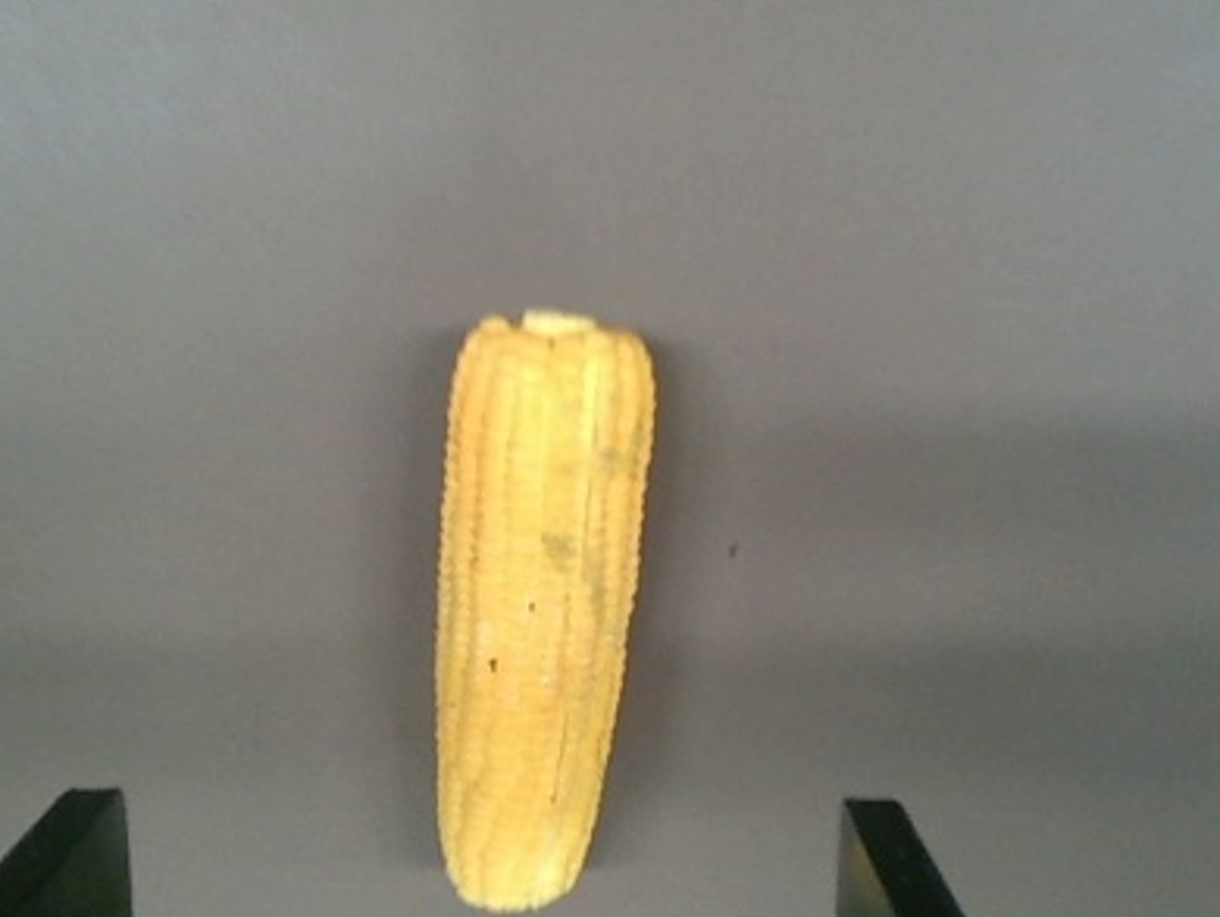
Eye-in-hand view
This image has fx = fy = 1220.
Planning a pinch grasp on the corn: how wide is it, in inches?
Best guess: 1.8 inches.
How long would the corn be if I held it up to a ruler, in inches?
About 6.1 inches, I think.
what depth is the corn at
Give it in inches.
The depth is 11.2 inches.
